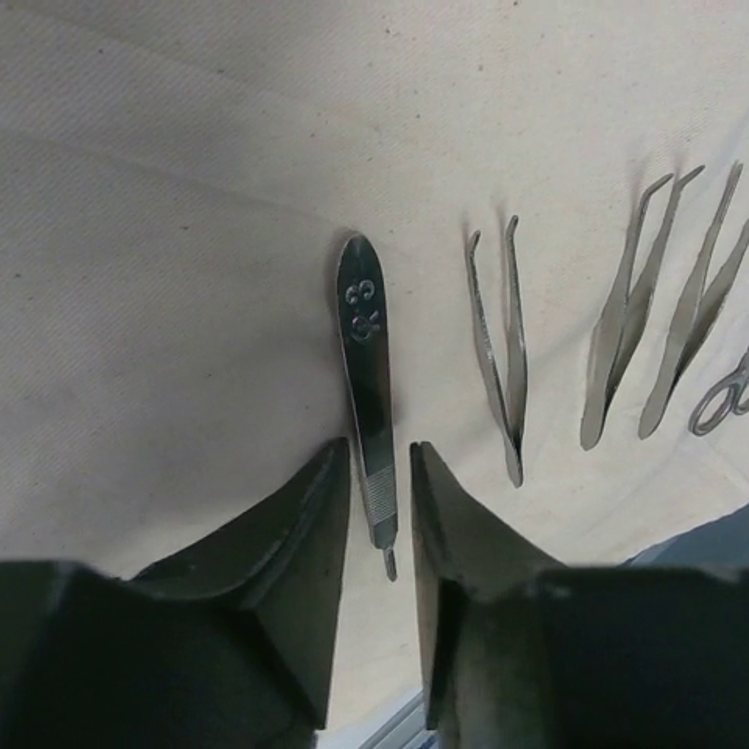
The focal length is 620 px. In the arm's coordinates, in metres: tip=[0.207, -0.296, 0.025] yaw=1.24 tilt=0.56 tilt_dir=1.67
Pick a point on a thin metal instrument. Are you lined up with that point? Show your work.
Thin metal instrument: at (362, 312)
Where the gripper would land: (375, 443)
Gap right in the picture ≈ -0.002 m
Gap up in the picture ≈ 0.039 m
Picture right, in the arm's axes = (cos(yaw), sin(yaw)) = (cos(1.24), sin(1.24)) = (0.325, 0.946)
Picture up, in the arm's axes = (-sin(yaw), cos(yaw)) = (-0.946, 0.325)
Move = gap right · picture right + gap up · picture up = -0.002 · (0.325, 0.946) + 0.039 · (-0.946, 0.325) = (-0.038, 0.011) m
Target = tip + move = (0.207, -0.296) + (-0.038, 0.011) = (0.169, -0.285) m
Length of the move = √((-0.038)² + 0.011²) = 0.040 m
Lined up (within 0.02 m)? 0.040 ≥ 0.02, so no
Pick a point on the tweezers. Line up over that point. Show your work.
Tweezers: at (621, 320)
Where the gripper would land: (375, 443)
Gap right in the picture ≈ 0.080 m
Gap up in the picture ≈ 0.011 m
Picture right, in the arm's axes = (cos(yaw), sin(yaw)) = (cos(1.24), sin(1.24)) = (0.325, 0.946)
Picture up, in the arm's axes = (-sin(yaw), cos(yaw)) = (-0.946, 0.325)
Move = gap right · picture right + gap up · picture up = 0.080 · (0.325, 0.946) + 0.011 · (-0.946, 0.325) = (0.016, 0.079) m
Target = tip + move = (0.207, -0.296) + (0.016, 0.079) = (0.223, -0.217) m
Length of the move = √(0.016² + 0.079²) = 0.081 m
Lined up to begin with (within 0.02 m)? 0.081 ≥ 0.02, so no
